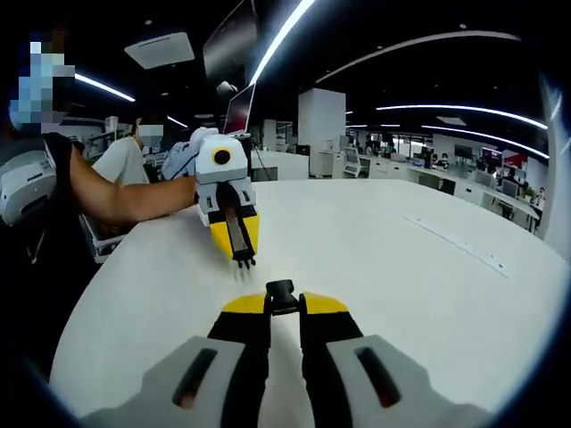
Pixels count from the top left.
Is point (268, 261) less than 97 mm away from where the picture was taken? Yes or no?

no

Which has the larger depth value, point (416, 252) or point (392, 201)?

Point (392, 201) is deeper.

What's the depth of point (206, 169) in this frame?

239 mm from the camera.

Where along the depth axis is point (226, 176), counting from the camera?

It's 261 mm away.

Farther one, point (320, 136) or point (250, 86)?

I'd go with point (320, 136).

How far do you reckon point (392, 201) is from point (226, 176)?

Estimated: 444 mm.

